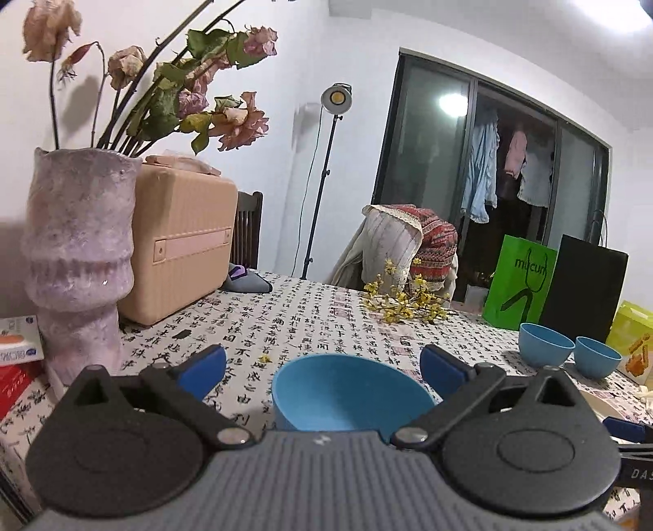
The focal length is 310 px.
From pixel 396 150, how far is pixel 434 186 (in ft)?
1.35

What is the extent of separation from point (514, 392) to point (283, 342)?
43.3 cm

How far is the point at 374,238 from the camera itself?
135.9cm

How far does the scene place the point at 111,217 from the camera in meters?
0.23

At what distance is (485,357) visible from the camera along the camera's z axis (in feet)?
1.85

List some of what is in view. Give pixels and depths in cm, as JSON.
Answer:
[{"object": "blue bowl", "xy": [351, 392], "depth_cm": 31.5}, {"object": "peach case", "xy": [180, 240], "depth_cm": 43.3}, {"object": "lilac vase", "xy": [78, 261], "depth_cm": 20.5}]

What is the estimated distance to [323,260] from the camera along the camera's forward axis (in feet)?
6.93

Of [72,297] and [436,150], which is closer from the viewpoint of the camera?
[72,297]

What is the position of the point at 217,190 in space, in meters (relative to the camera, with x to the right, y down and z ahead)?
(-0.194, -0.150, 0.522)

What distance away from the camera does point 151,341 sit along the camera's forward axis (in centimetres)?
37.9

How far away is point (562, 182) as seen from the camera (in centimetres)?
208.4

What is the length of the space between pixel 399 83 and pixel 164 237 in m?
2.33

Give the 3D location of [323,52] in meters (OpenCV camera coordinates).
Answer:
(-0.004, -1.689, 1.917)

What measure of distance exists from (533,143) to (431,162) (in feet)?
5.13

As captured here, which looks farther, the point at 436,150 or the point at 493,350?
the point at 436,150

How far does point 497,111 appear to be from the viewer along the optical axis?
235.4 centimetres

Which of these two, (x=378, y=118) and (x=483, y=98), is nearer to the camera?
(x=378, y=118)

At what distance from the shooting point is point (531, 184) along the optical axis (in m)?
2.68
